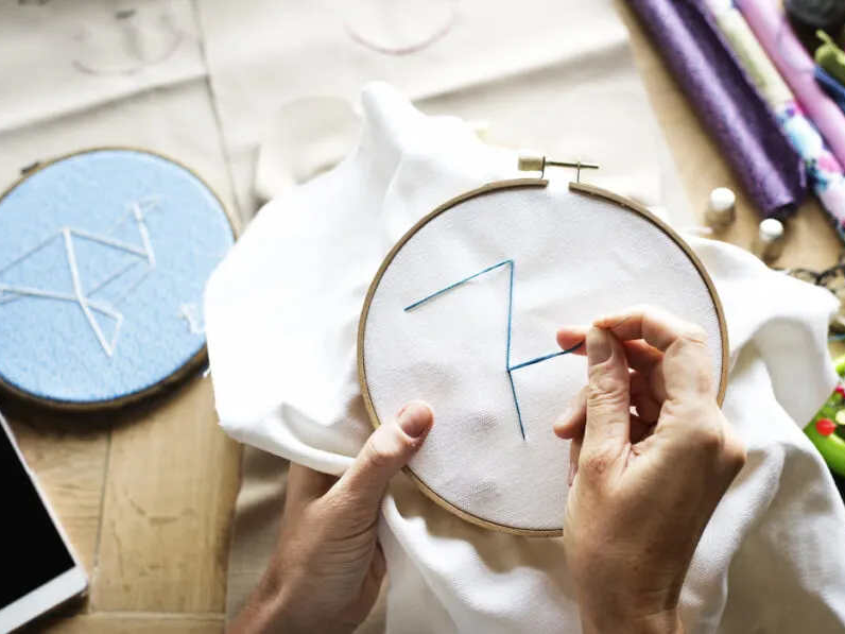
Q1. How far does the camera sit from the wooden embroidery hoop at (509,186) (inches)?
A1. About 21.9 in

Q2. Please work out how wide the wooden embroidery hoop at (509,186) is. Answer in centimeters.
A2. About 15.2 cm

